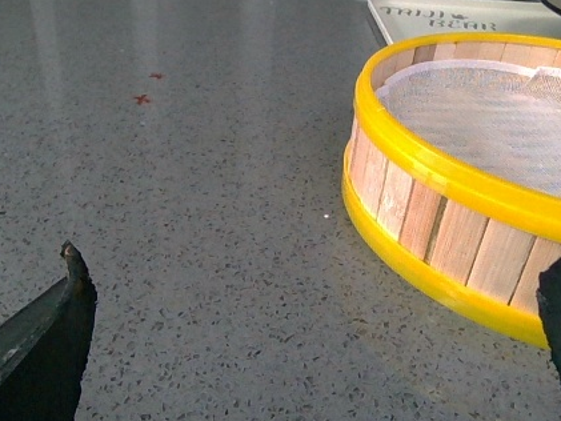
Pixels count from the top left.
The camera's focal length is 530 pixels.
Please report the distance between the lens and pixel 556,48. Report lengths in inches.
Around 14.3 inches.
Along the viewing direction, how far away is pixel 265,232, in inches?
Around 11.0 inches.
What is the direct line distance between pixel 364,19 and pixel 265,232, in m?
Around 0.436 meters.
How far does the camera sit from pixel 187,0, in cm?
Around 65.7 centimeters.
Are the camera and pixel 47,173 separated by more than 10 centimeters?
Yep.
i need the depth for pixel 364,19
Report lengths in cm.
Around 62.7 centimeters.
